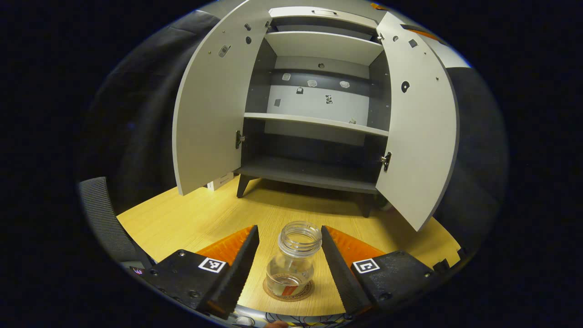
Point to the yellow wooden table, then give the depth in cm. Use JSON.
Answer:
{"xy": [191, 218], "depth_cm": 34.2}

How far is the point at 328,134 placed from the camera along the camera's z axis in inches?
24.53

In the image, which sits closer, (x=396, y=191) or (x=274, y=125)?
(x=396, y=191)

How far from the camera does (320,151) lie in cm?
65.3

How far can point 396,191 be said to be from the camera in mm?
283

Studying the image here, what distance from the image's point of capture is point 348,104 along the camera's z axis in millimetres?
593

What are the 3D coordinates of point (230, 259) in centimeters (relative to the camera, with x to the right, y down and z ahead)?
(-4.2, 7.4, 7.5)

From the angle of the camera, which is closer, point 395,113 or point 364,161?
point 395,113

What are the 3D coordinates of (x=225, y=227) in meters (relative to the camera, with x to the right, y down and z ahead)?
(-0.189, 0.197, 0.355)

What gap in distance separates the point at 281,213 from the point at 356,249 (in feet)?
1.33

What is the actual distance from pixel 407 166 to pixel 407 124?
0.12 meters

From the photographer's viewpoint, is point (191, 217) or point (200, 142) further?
point (191, 217)

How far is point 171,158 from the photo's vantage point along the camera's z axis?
56.5cm

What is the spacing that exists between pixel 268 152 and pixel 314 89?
1.360 feet

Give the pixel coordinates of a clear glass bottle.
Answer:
(294, 262)

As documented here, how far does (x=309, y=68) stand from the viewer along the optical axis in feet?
1.82

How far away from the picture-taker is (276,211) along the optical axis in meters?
0.48

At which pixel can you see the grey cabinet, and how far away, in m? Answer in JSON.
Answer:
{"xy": [314, 119], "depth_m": 0.376}

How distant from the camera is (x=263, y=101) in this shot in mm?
585

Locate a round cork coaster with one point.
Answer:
(293,299)

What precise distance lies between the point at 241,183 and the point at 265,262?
329 millimetres
